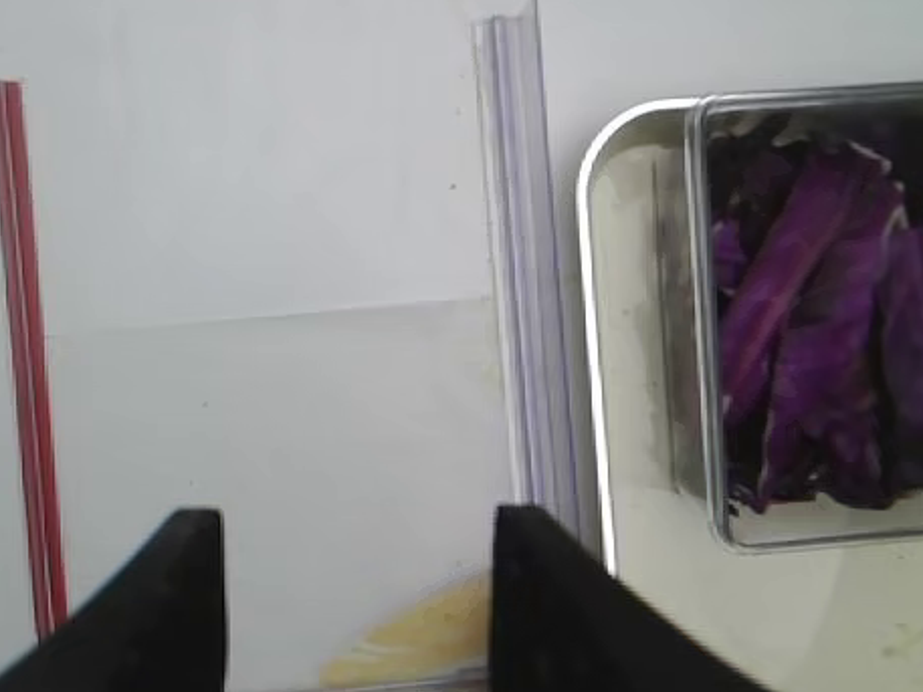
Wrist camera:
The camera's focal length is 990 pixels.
<question>Which way to the red strip near (23, 348) from the tool tip, left or right?</question>
<answer>left</answer>
<question>Is the red strip near (23, 348) beyond where the jaws end up after a 9 centimetres advance along their pointing direction?</question>
<answer>Yes</answer>
